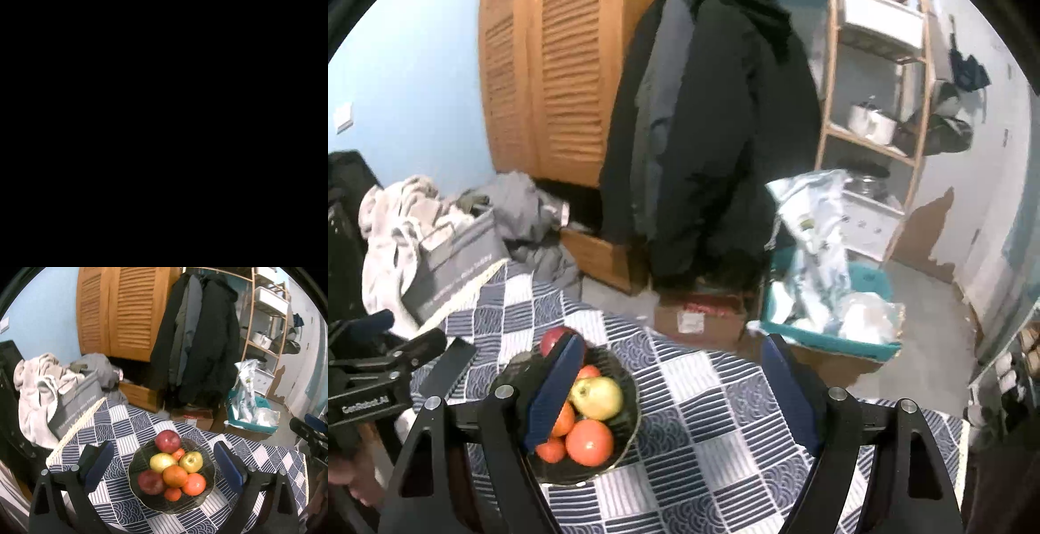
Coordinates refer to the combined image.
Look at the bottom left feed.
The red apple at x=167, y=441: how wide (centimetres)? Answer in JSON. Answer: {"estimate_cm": 6.9}
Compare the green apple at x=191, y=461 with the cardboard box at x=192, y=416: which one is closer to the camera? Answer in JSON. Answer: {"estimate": "green apple"}
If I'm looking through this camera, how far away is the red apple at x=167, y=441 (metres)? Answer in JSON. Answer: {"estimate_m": 0.337}
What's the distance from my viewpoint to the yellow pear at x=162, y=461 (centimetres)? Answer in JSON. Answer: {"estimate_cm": 32.1}
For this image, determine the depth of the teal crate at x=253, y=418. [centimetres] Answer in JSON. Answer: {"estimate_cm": 57.9}
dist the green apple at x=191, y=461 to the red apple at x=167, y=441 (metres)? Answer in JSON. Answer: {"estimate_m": 0.087}
